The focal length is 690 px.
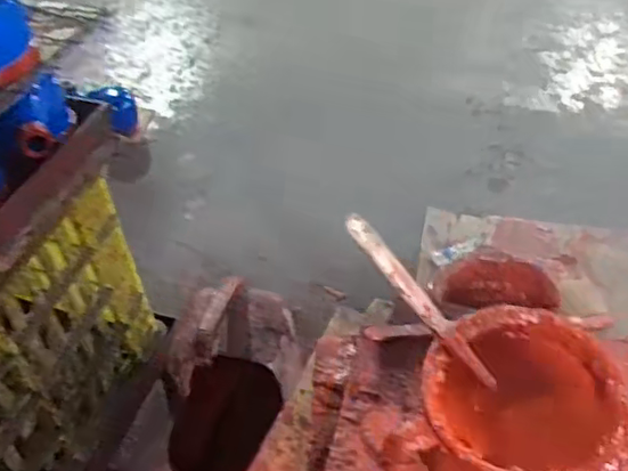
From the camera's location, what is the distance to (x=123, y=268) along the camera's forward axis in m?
0.882

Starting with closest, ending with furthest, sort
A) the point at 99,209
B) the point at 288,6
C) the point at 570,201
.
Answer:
1. the point at 99,209
2. the point at 570,201
3. the point at 288,6

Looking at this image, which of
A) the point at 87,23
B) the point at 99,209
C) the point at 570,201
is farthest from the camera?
the point at 570,201

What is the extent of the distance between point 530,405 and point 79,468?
589 mm

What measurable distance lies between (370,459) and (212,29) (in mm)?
2200

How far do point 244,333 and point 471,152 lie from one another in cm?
82.1

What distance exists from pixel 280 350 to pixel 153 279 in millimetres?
629

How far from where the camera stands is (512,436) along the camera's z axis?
487mm

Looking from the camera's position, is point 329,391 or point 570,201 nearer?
point 329,391

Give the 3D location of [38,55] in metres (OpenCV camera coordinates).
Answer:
(-0.233, -0.152, 0.599)

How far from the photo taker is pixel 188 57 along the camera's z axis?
7.611 feet

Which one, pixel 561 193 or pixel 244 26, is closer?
pixel 561 193

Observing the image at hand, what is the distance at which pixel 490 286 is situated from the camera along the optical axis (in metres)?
1.084

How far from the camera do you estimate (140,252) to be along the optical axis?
56.44 inches

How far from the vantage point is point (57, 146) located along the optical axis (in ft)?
2.134

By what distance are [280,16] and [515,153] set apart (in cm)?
121.0

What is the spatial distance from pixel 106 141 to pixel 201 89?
1.429 metres

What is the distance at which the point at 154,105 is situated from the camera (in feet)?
6.933

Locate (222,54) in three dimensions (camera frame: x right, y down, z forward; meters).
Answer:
(-0.299, -0.600, 2.316)

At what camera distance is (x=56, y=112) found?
67.4 centimetres

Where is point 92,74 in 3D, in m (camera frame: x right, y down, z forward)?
(-0.751, -0.547, 2.402)

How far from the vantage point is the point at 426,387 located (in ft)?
1.636

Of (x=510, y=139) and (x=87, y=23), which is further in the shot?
(x=510, y=139)
